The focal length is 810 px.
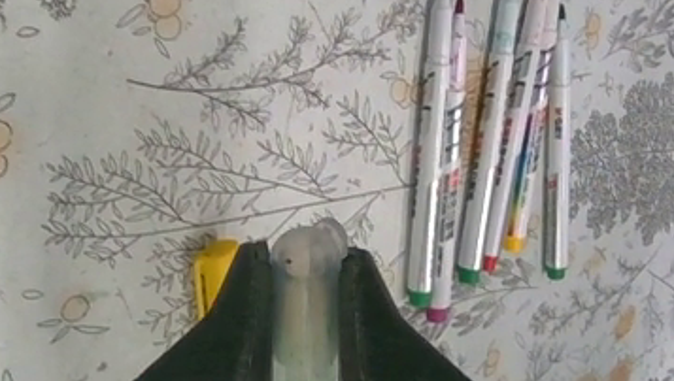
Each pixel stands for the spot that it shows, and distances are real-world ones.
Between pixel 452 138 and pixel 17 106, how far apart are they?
0.555ft

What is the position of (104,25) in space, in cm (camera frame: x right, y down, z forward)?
(-6.4, -4.6, 22.2)

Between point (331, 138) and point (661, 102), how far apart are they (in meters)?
0.240

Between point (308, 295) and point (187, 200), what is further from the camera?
point (187, 200)

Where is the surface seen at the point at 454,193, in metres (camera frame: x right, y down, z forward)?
(0.047, 0.001, 0.328)

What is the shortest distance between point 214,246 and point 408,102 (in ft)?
0.318

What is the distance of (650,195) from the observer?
464mm

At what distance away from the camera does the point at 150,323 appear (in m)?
0.258

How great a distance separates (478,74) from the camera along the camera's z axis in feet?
1.099

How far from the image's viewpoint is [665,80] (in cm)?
44.1

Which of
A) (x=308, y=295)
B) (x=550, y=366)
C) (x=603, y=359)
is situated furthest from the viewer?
(x=603, y=359)

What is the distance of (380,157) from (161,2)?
0.363ft

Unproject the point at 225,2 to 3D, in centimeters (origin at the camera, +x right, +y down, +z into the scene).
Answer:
(-3.4, -5.7, 24.5)

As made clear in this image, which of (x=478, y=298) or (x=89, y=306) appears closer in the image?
(x=89, y=306)

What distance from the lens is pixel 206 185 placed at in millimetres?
259

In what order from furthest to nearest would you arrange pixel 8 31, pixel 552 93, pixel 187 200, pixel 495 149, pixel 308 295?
pixel 552 93
pixel 495 149
pixel 187 200
pixel 8 31
pixel 308 295

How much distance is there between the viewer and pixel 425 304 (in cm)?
33.8

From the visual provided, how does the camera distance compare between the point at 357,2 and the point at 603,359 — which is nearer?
the point at 357,2

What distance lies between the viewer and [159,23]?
23.3 cm

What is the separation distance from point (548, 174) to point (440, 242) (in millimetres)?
81

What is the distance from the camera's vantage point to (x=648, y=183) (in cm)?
45.9

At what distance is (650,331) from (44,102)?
41.8cm

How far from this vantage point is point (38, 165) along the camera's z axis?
0.722ft
